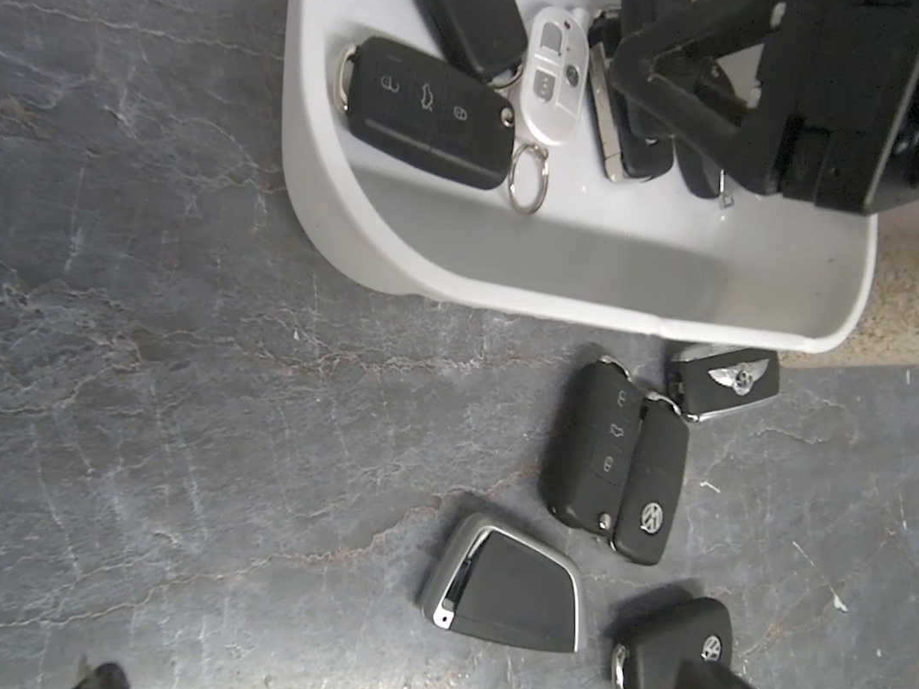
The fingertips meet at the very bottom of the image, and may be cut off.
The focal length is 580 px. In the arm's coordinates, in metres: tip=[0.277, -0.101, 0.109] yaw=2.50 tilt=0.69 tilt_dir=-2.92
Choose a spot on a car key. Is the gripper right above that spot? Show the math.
Car key: at (430, 115)
Where the gripper would land: (252, 538)
Error right in the picture: about 0.055 m
Error up in the picture: about 0.131 m
Picture right, in the arm's axes = (cos(yaw), sin(yaw)) = (cos(2.50), sin(2.50)) = (-0.801, 0.598)
Picture up, in the arm's axes = (-sin(yaw), cos(yaw)) = (-0.598, -0.801)
Move = error right * picture right + error up * picture up = 0.055 * (-0.801, 0.598) + 0.131 * (-0.598, -0.801) = (-0.122, -0.072) m
Goal = tip + move = (0.277, -0.101) + (-0.122, -0.072) = (0.155, -0.173) m
Length of the move = sqrt((-0.122)^2 + (-0.072)^2) = 0.142 m
Lined up (within 0.02 m)? 0.142 >= 0.02, so no
